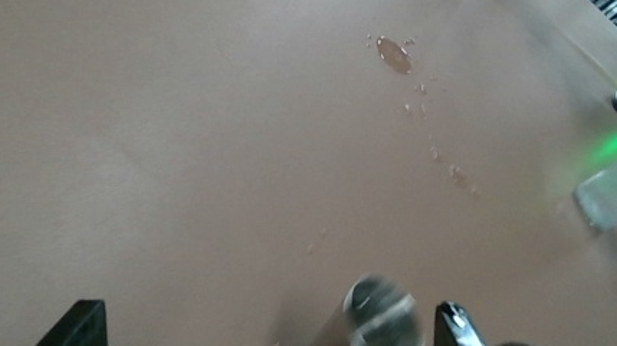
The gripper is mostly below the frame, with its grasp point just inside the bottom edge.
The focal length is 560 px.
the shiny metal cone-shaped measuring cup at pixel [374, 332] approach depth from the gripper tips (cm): 13
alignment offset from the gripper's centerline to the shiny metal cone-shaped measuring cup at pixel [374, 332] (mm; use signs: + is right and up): [46, -61]
